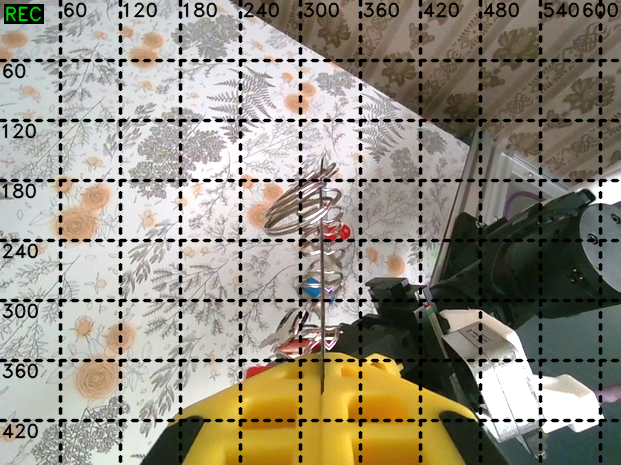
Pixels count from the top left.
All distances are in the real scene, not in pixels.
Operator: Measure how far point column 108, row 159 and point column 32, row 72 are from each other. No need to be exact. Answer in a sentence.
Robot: Measured point to point, point column 108, row 159 and point column 32, row 72 are 0.16 m apart.
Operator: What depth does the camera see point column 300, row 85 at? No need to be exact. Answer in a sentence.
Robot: In this image, the depth of point column 300, row 85 is roughly 0.63 m.
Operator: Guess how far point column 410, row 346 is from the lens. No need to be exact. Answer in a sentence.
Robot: The range from the camera to point column 410, row 346 is 0.22 m.
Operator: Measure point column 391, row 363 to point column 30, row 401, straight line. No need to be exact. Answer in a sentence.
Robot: The segment joining point column 391, row 363 and point column 30, row 401 has a length of 0.36 m.
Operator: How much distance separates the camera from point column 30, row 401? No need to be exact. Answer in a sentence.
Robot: The camera's distance to point column 30, row 401 comes out to 0.36 m.
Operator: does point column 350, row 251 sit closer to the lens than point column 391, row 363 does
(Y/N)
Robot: N
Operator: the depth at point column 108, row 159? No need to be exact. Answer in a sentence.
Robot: From the viewpoint of this photo, point column 108, row 159 is 0.48 m away.
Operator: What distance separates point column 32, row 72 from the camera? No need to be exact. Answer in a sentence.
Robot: The z-distance from the camera to point column 32, row 72 is 0.50 m.
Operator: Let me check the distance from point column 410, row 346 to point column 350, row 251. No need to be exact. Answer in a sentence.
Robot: The vector from point column 410, row 346 to point column 350, row 251 has a length of 0.31 m.
